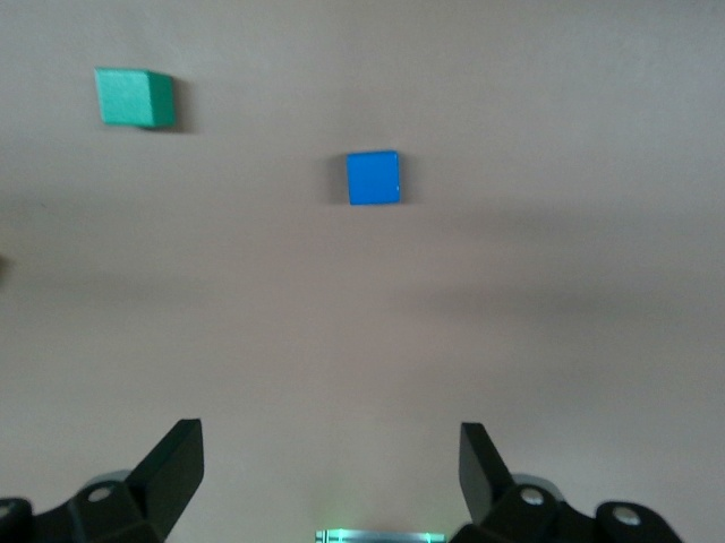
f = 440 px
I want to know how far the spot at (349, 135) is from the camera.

Approx. 0.461 meters.

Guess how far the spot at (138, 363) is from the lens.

Approx. 0.552 meters.

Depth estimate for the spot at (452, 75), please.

Approx. 0.441 meters.

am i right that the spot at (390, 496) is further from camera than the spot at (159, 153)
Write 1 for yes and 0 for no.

1

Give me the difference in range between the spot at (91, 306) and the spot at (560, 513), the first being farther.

Approx. 0.425 meters.

